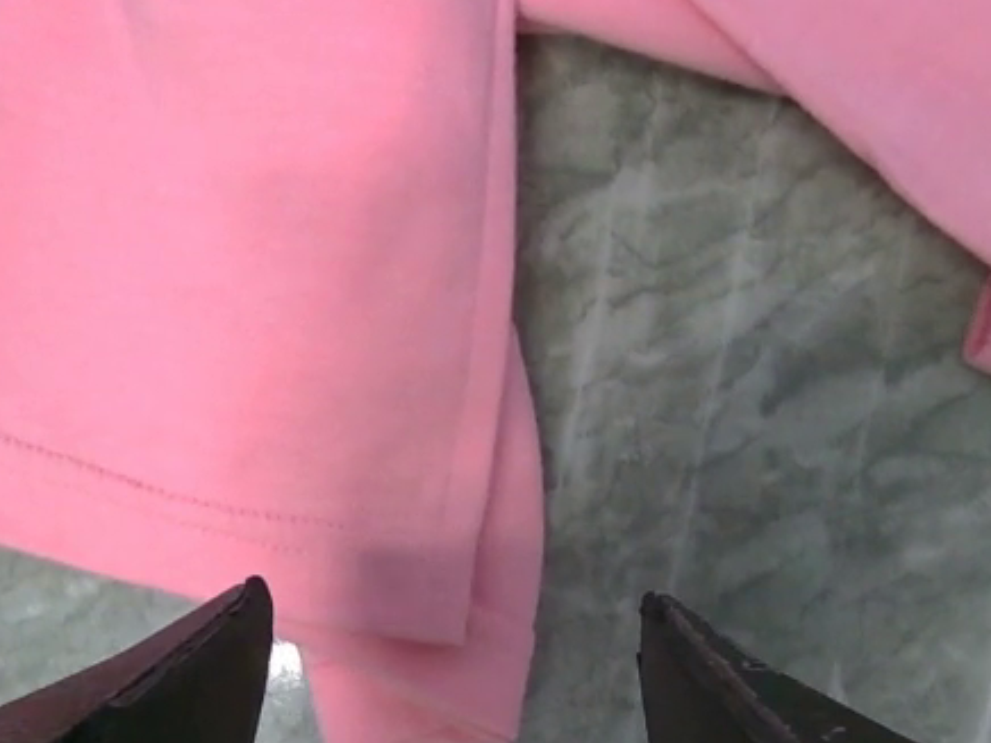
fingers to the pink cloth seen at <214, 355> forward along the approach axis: 4.9 cm
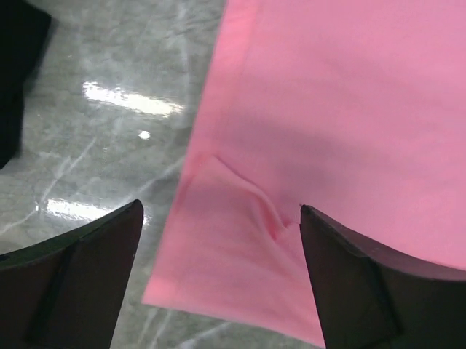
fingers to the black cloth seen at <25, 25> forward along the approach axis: 9.8 cm
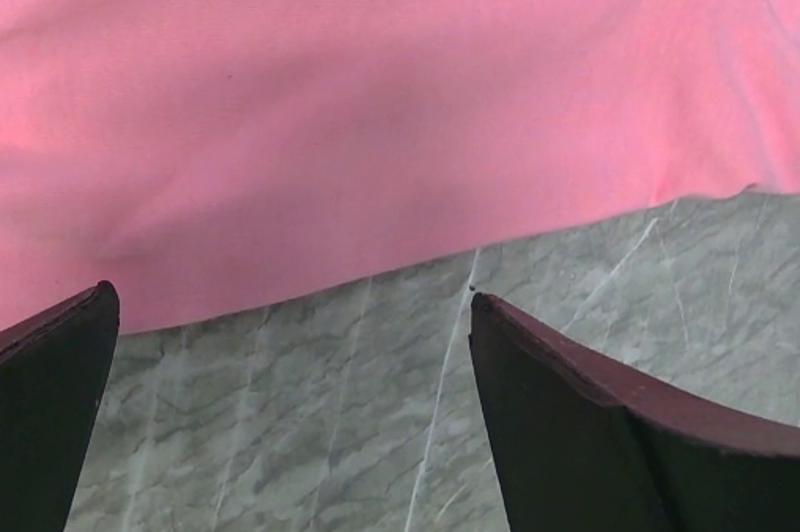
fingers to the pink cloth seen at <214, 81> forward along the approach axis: 6.4 cm
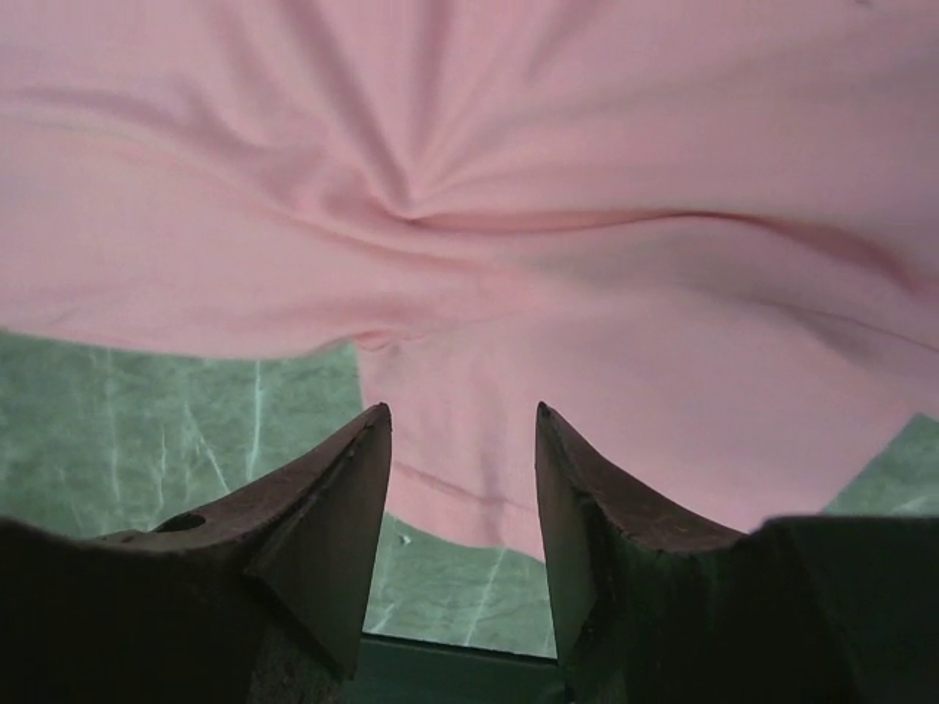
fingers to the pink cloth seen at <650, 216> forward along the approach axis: 7.0 cm
